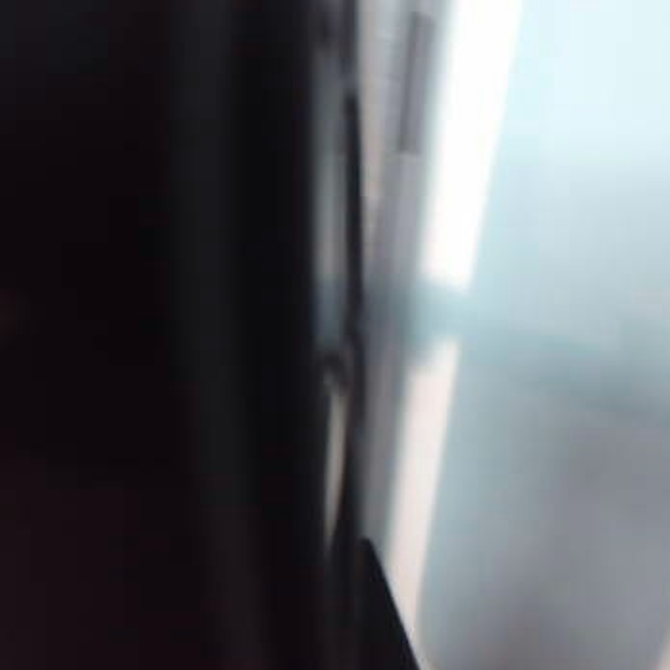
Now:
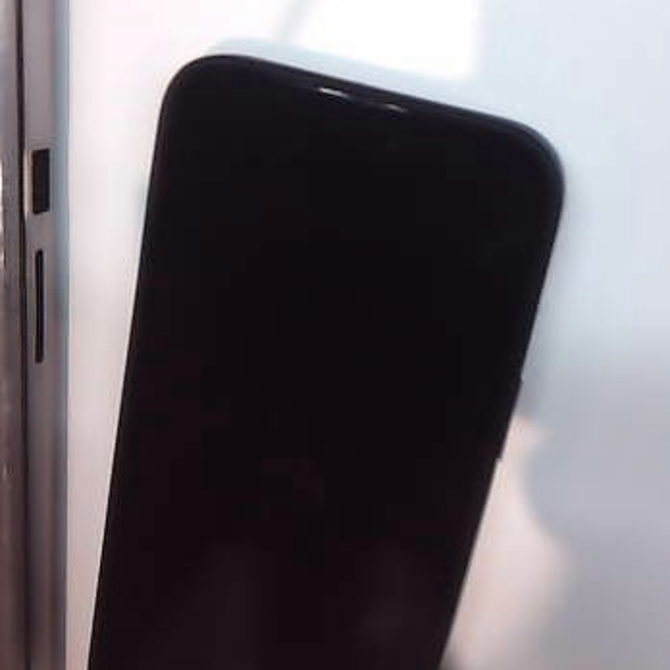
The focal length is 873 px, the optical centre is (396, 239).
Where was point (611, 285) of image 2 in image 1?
out of view
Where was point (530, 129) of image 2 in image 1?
out of view
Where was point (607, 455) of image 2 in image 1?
out of view
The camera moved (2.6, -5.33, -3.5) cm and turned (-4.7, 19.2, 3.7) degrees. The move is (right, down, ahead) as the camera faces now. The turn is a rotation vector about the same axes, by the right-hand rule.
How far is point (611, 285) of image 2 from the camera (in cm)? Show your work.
In image 1: out of view, so can't triangulate
Depth ≈ 17.2 cm
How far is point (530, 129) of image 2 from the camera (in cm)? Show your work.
In image 1: out of view, so can't triangulate
Depth ≈ 16.2 cm
